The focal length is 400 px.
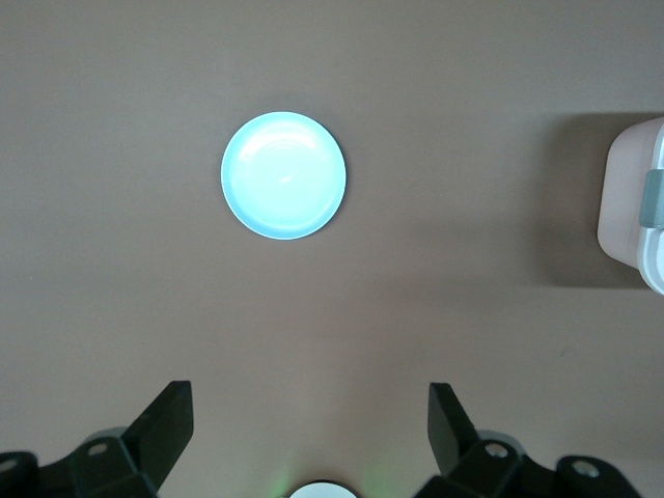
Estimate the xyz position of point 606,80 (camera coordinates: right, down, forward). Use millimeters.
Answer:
(377, -241, 554)

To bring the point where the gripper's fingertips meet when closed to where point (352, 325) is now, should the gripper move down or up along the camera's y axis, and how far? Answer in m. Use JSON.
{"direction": "down", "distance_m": 0.053}

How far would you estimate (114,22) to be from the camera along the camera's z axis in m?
0.576

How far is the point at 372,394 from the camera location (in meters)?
0.672

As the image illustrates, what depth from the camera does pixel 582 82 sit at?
55.7 cm

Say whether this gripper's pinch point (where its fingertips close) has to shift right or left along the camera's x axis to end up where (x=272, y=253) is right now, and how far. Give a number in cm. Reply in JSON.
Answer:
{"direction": "left", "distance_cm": 8.8}

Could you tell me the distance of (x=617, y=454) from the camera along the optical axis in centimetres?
66.8

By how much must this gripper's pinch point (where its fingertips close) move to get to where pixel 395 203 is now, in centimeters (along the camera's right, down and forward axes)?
(10.1, -13.7, 44.1)

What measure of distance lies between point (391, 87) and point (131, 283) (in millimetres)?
511

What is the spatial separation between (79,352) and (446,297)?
0.626 m

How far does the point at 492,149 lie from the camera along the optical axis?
0.582 meters

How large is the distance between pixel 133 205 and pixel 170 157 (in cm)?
10.0

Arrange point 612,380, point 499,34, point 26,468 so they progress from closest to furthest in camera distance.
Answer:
point 26,468, point 499,34, point 612,380

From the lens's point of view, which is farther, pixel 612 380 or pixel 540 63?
pixel 612 380

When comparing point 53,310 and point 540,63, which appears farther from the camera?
point 53,310

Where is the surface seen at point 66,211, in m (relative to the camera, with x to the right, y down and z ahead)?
(-0.429, -0.068, 0.637)

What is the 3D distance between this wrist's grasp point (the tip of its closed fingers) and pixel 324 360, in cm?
51.3

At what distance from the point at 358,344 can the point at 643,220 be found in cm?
41.6

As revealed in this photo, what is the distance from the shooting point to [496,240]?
0.608 meters

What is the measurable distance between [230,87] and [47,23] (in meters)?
0.283

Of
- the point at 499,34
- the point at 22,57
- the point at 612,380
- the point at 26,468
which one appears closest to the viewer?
the point at 26,468

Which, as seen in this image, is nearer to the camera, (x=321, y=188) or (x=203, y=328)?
(x=321, y=188)

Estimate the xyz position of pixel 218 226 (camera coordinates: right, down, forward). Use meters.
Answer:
(-0.183, -0.042, 0.628)

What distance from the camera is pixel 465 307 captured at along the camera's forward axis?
63.2cm

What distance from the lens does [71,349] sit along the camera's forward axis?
68.6 cm

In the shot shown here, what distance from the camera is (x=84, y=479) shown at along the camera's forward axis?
3.63 inches

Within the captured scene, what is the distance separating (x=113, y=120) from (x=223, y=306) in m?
0.330
